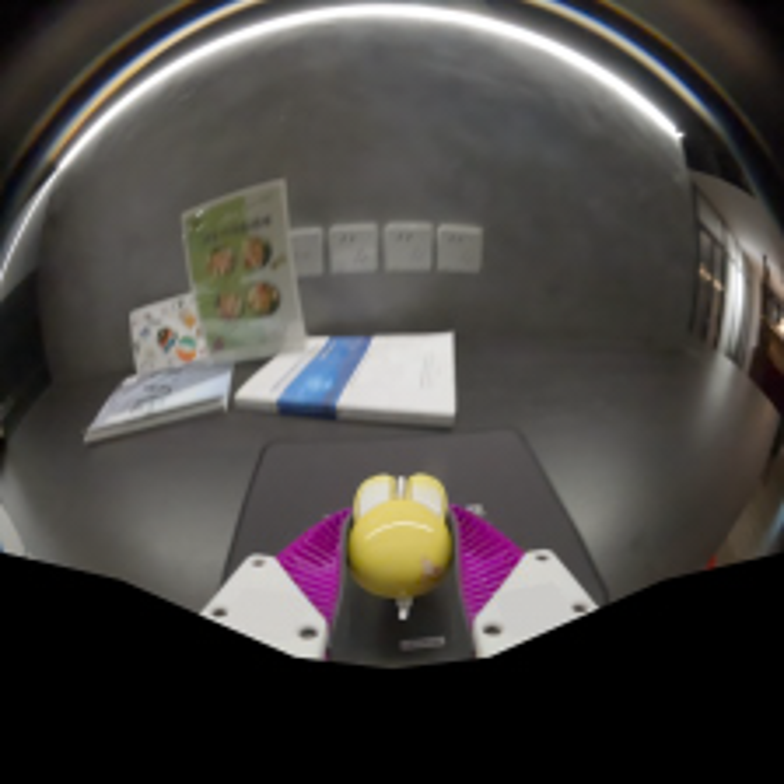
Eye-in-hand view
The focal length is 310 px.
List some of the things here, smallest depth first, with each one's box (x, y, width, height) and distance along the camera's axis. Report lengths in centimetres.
black mat: [224, 430, 382, 176], 27.8 cm
white and blue book: [84, 364, 150, 80], 42.7 cm
white and blue book: [234, 332, 221, 95], 43.2 cm
green menu sign: [182, 182, 122, 178], 46.5 cm
white wall socket: [290, 228, 36, 48], 51.4 cm
white patterned card: [130, 294, 76, 80], 51.6 cm
white wall socket: [329, 224, 49, 49], 52.5 cm
white wall socket: [385, 224, 49, 49], 53.5 cm
white wall socket: [438, 224, 45, 49], 54.3 cm

